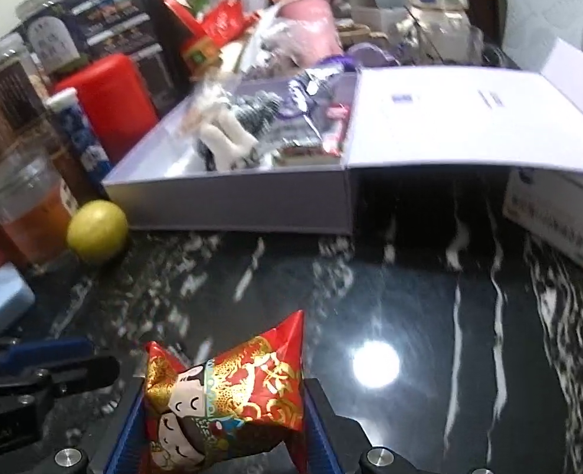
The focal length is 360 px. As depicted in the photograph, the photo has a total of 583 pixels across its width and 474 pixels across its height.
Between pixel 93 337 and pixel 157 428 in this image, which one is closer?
pixel 157 428

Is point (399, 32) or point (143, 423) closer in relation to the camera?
point (143, 423)

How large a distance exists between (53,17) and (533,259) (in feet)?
1.65

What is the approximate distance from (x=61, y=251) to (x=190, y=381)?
0.964ft

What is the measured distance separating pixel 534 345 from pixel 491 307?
0.130ft

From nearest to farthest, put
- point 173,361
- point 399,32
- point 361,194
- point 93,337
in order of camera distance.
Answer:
point 173,361, point 93,337, point 361,194, point 399,32

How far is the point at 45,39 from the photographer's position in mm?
292

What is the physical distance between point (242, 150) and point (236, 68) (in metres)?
0.20

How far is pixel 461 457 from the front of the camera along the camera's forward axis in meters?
0.15

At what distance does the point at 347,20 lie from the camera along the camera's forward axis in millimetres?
697

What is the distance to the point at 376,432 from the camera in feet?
0.54

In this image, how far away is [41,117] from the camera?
11.64 inches

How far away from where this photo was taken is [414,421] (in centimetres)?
16.6

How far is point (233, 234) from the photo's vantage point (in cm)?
30.3

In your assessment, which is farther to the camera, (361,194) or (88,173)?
(88,173)

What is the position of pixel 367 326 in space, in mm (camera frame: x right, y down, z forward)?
(48, 53, 215)

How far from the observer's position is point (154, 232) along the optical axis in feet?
1.07

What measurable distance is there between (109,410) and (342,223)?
0.695 ft

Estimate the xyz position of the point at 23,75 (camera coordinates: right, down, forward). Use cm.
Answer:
(-25.1, -17.5, 26.4)

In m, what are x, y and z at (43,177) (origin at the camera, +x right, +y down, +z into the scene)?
(-0.225, -0.064, 0.279)

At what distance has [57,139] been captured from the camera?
0.32m

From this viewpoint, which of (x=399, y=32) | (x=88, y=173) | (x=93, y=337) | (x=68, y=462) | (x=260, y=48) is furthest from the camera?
(x=399, y=32)

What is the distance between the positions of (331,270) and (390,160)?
0.09 m
